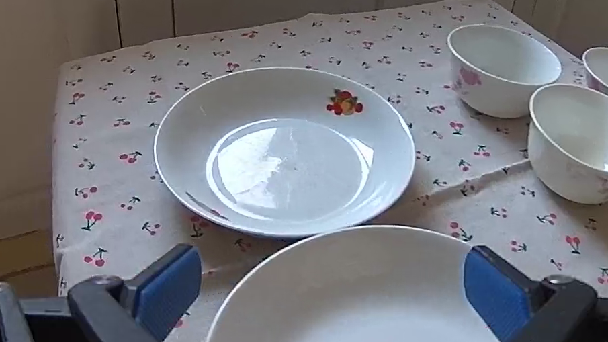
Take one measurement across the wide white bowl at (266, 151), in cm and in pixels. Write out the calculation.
Physical size ~ 17.8 cm
Edges: (154, 152), (414, 152)
Size in the image = 414 - 154 = 260 px
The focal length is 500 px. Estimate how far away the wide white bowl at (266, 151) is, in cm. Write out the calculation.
Distance = focal length * physical size / size in the image = 500 * 17.8 / 260 = 34.2 cm
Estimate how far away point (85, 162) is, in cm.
34.8
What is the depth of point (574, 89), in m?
0.387
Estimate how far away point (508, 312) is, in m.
0.114
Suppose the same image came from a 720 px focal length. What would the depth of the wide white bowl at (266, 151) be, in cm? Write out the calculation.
Distance = focal length * physical size / size in the image = 720 * 17.8 / 260 = 49.3 cm
